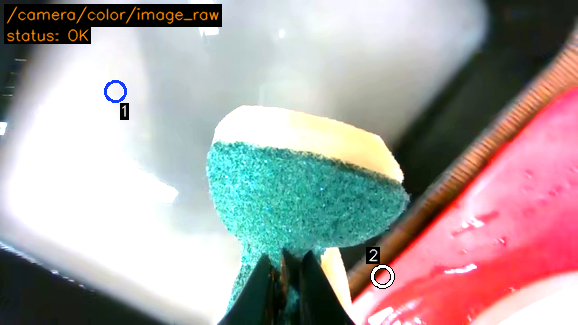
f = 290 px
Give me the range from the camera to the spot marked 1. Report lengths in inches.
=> 5.7 inches.
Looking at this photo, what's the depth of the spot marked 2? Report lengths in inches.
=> 7.1 inches.
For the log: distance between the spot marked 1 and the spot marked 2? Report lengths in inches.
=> 7.2 inches.
